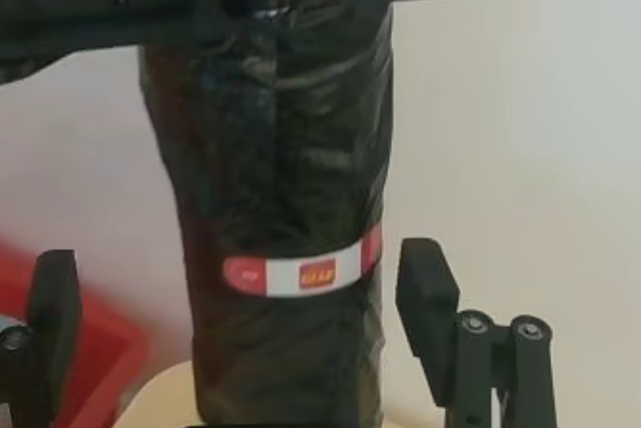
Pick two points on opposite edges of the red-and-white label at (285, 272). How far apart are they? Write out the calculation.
Actual size ≈ 3.3 cm
Edge pixels: (230, 285), (380, 252)
Size in pixels = √((380 - 230)² + (285 - 252)²) = 154 px
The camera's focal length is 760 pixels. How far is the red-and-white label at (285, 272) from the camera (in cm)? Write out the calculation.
Depth = focal length × actual size / size in pixels = 760 × 3.3 / 154 = 16.3 cm
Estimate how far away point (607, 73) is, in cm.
26.4
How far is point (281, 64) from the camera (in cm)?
12.3
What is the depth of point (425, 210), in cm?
31.9
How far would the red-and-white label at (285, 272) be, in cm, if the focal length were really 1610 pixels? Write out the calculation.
Depth = focal length × actual size / size in pixels = 1610 × 3.3 / 154 = 34.5 cm
